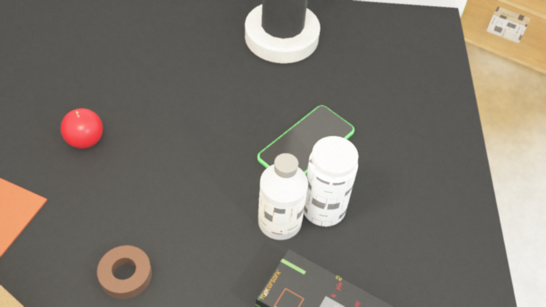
Prompt: If I'm looking through this camera, how far away is the bottle at x=282, y=198? (Unit: m)
Response: I'd say 0.796m.

Prompt: What is the depth value of the phone at x=306, y=137? (Unit: m)
Response: I'd estimate 0.980m.

Prompt: i need the depth for the jar at x=329, y=180
(Unit: m)
Response: It's 0.798m away.

Prompt: Give me the range from the camera to the spot at x=327, y=205. (Unit: m)
Response: Close to 0.843m.

Prompt: What's the distance from my viewpoint to the spot at x=545, y=77? (Unit: m)
Response: Looks like 2.242m.

Prompt: From the camera, how far is the spot at x=34, y=162? (Unit: m)
Response: It's 0.936m away.

Prompt: Is the spot at x=302, y=279 or the spot at x=126, y=132 the nearer one?
Response: The spot at x=302, y=279 is closer.

Prompt: How far back from the lens is the spot at x=146, y=277? (Unit: m)
Response: That's 0.812m.

